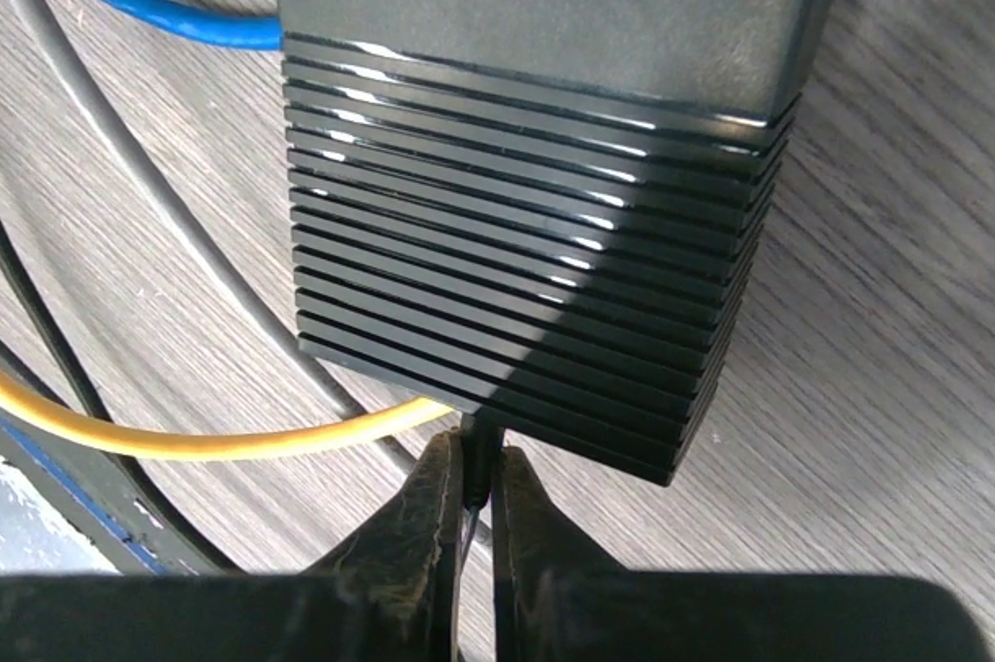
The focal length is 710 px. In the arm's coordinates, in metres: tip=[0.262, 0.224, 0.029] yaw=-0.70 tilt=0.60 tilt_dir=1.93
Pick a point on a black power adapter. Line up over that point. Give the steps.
Black power adapter: pixel (540, 123)
Where the gripper would land: (521, 409)
Gap right in the image: about 0.020 m
Gap up in the image: about 0.076 m
Image right, in the arm's axes = (cos(yaw), sin(yaw)) = (cos(-0.70), sin(-0.70)) = (0.765, -0.644)
Image up, in the arm's axes = (-sin(yaw), cos(yaw)) = (0.644, 0.765)
Move = gap right * image right + gap up * image up = 0.020 * (0.765, -0.644) + 0.076 * (0.644, 0.765) = (0.064, 0.045) m
Goal = tip + move = (0.262, 0.224) + (0.064, 0.045) = (0.326, 0.269) m
Length of the move = sqrt(0.064^2 + 0.045^2) = 0.078 m
Lined up already (within 0.02 m)? 0.078 >= 0.02, so no
